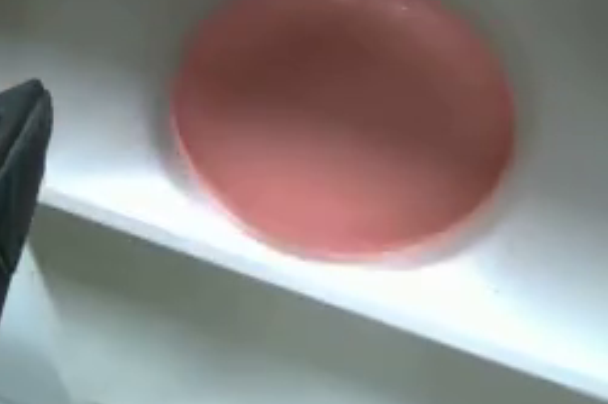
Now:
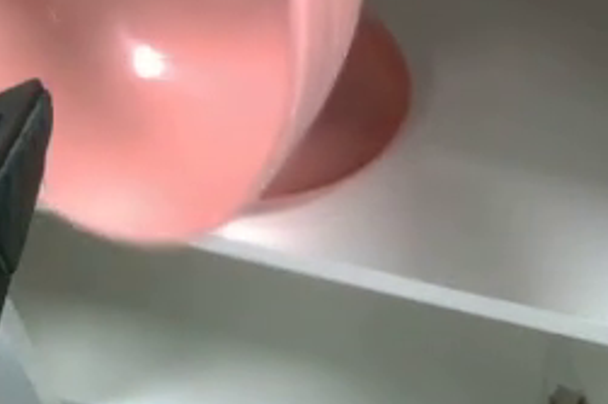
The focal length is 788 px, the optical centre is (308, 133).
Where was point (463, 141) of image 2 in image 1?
[562, 187]
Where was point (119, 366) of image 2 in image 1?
[157, 374]
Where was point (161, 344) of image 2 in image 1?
[201, 355]
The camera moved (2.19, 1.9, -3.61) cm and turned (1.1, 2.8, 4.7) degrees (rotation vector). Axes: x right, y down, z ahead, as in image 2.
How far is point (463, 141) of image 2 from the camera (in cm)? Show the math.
Match in image 1: (562, 187)
Lens distortion: small
Without the rotation = (562, 187) rotated by (-1.1, -2.8, -4.7) degrees = (525, 182)
Parallax in x = 525 - 463 = 62 px
Pixels from centre = 525 - 308 = 217 px
Depth = (focal length × move right - pixels from centre × move ahead) / parallax = (788 × 2.19 - 217 × (-3.61)) / 62 = (1725.72 - (-783.37)) / 62 = 2509.09 / 62 = 40.5 cm
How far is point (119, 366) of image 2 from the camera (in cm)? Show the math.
Match in image 1: (157, 374)
Lens distortion: small
Without the rotation = (157, 374) rotated by (-1.1, -2.8, -4.7) degrees = (137, 407)
Parallax in y = 407 - 366 = 41 px
Pixels from centre = 407 - 133 = 274 px
Depth = (focal length × move down - pixels from centre × move ahead) / parallax = (788 × 1.9 - 274 × (-3.61)) / 41 = (1497.2 - (-989.14)) / 41 = 2486.34 / 41 = 60.6 cm
